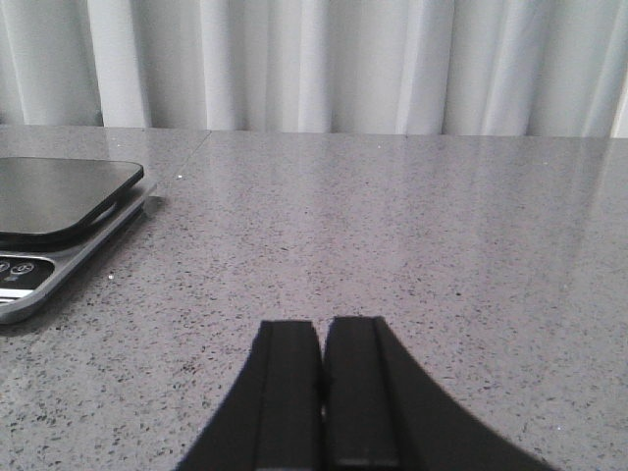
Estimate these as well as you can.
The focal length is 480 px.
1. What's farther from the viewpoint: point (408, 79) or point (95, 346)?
point (408, 79)
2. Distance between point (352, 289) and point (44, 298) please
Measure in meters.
0.178
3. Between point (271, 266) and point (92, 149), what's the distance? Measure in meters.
0.355
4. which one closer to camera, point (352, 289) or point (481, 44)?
point (352, 289)
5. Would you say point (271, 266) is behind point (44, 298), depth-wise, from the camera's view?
Yes.
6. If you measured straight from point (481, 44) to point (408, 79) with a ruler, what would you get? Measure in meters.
0.104
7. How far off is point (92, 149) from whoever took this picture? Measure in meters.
0.578
